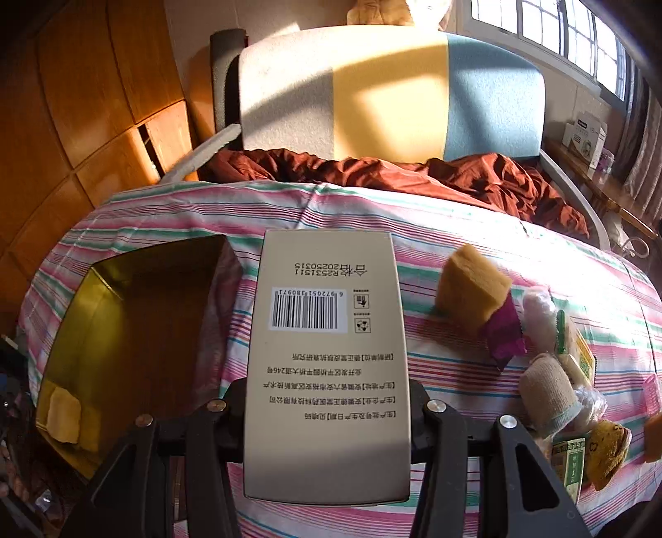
(1) The point at (339, 128) is how far from the sponge block near (471, 286)? A rough figure will do. Tell me briefly.
Solution: 79 cm or so.
(2) What's the length of the vector from the open gold tin near (125, 331) to the striped cloth near (455, 223)? A rough figure will do. Tell me briefly.
Solution: roughly 48 cm
(3) need distance the point at (240, 105) to the point at (409, 413)
A rough figure will do. Answer in a sentence.
Solution: It's about 108 cm.
(4) What is the depth value of the open gold tin near (125, 331)? A rough figure will do. Answer in a sentence.
Solution: The depth is 26 cm.
